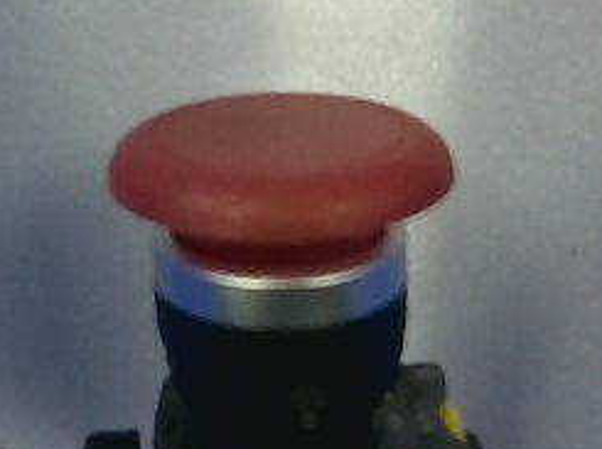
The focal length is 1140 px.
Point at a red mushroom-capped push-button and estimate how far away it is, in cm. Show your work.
Location: (266, 182)
Endpoints: (111, 184), (450, 184)
Size in pixels = 450 - 111 = 339 px
Actual size: about 4.1 cm
Distance = focal length * actual size / size in pixels = 1140 * 4.1 / 339 = 13.8 cm
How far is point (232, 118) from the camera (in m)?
0.15
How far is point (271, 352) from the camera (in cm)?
13.0
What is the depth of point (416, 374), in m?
0.15
